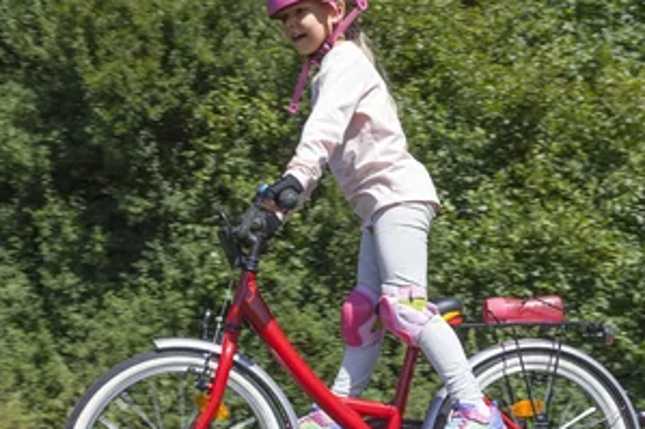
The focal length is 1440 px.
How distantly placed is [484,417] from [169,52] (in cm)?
468

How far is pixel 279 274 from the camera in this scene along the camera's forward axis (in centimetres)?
893

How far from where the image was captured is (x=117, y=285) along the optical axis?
31.6 feet

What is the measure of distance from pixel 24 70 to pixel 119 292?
1.67m

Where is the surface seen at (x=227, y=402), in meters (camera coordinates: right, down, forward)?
(-0.34, 0.68, 5.21)

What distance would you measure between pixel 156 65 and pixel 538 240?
2.64 meters

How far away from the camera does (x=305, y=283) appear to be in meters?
9.03

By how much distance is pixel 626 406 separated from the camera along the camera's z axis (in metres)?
5.65

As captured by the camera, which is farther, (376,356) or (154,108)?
(154,108)

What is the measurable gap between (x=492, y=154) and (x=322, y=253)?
132 cm

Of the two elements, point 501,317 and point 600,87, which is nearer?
point 501,317

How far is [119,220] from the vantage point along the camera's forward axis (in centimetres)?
983

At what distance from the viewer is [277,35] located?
945 cm

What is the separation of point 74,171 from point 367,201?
477 centimetres

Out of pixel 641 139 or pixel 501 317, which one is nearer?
pixel 501 317

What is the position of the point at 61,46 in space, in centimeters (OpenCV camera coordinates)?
(-171, -110, 938)

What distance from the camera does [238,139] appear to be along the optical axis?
9182 millimetres

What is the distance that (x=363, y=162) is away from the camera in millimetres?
5313

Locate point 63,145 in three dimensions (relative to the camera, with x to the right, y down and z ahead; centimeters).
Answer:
(-173, -46, 954)

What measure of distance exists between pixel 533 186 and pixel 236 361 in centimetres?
427

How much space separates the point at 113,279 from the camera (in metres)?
9.65
